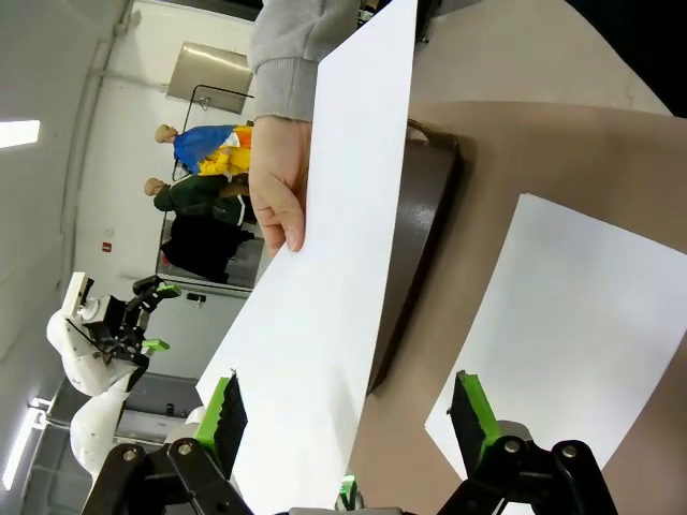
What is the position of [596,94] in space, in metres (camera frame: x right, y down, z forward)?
(0.935, -0.654, 1.129)

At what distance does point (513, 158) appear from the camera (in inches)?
14.95

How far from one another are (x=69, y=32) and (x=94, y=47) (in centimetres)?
65.5

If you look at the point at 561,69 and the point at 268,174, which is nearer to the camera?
the point at 268,174

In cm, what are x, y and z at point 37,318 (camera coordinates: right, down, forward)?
(-310.9, 48.6, 299.2)

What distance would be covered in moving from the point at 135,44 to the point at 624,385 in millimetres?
4627

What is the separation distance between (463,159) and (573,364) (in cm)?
28.8

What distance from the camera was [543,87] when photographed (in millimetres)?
1387

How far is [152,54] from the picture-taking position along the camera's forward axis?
332.2 cm

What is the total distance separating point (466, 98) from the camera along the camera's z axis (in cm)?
189.7

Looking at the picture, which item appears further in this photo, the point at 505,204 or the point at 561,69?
the point at 561,69

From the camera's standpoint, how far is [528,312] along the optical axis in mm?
335

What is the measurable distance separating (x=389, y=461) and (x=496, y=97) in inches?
68.97

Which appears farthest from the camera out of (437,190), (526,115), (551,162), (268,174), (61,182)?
(61,182)

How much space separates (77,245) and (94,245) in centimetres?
23.9

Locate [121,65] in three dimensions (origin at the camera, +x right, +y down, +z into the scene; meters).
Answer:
(-2.416, -2.197, 3.269)

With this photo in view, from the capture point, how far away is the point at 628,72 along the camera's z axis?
38.50 inches

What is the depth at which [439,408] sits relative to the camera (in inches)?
16.78

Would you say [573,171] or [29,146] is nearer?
[573,171]

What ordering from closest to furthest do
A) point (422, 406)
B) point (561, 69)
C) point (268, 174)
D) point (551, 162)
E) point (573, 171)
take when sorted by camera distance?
point (268, 174) < point (573, 171) < point (551, 162) < point (422, 406) < point (561, 69)

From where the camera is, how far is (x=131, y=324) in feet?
1.834

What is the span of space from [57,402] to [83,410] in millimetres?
3852

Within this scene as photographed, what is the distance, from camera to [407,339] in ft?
1.697
